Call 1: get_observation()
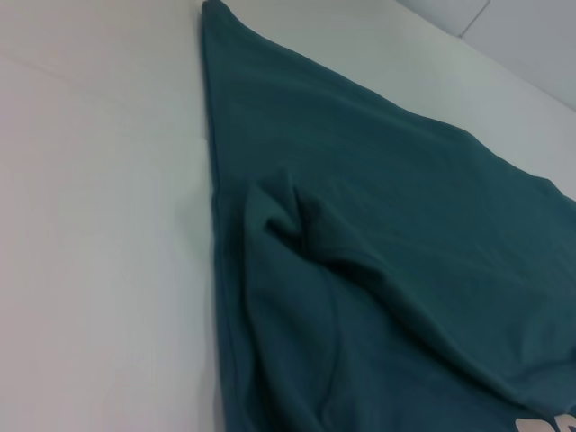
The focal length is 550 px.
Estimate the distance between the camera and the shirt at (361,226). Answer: About 34.5 cm from the camera.
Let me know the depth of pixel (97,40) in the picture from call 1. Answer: Roughly 33.1 cm from the viewpoint.
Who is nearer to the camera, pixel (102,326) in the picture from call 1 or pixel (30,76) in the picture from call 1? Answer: That would be pixel (102,326) in the picture from call 1.
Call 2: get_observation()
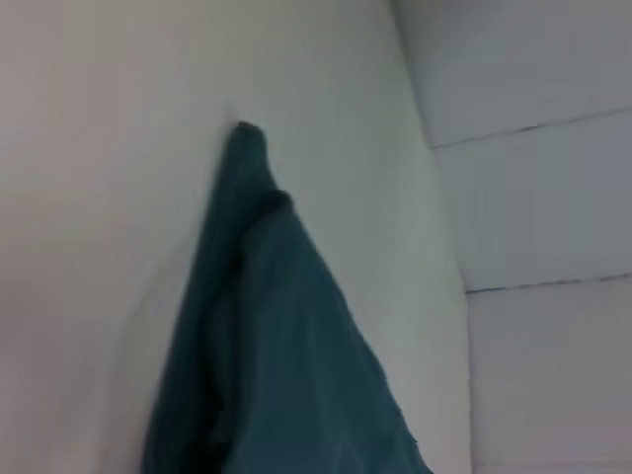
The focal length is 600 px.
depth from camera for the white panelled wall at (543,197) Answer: Approximately 108.2 cm.
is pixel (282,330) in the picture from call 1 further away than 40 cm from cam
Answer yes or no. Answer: No
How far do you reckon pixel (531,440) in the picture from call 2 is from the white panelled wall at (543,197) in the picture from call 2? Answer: Roughly 42.0 cm.
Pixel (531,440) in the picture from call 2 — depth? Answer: Roughly 102.0 cm from the viewpoint.
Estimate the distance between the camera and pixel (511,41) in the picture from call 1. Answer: Close to 91.6 cm.
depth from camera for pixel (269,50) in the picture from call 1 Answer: I'd say 44.4 cm.
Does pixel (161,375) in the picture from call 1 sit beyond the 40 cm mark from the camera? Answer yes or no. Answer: No
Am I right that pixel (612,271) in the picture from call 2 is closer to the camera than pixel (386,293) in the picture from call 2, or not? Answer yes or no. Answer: No
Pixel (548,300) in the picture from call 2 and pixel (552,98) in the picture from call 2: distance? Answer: The distance is about 43.1 cm.
